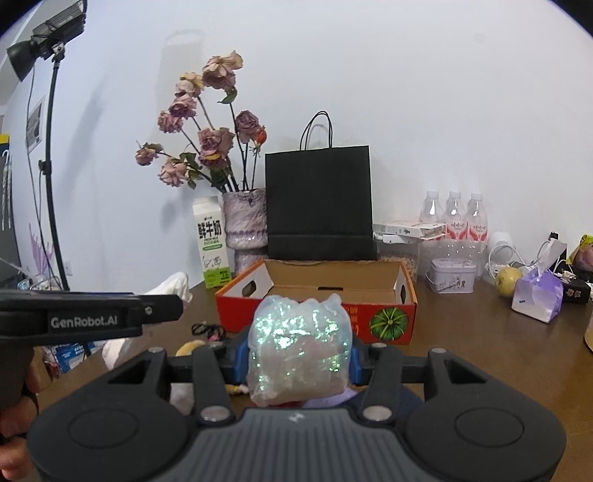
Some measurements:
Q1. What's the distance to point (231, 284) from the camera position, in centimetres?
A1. Around 50.6 centimetres.

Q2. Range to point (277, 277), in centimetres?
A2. Around 66.3 centimetres.

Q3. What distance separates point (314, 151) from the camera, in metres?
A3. Around 0.585 metres.

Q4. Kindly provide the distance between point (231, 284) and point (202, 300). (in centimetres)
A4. Around 16.5 centimetres.

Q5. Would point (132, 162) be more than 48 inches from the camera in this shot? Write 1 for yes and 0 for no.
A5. 0

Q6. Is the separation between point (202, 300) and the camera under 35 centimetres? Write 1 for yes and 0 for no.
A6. 0

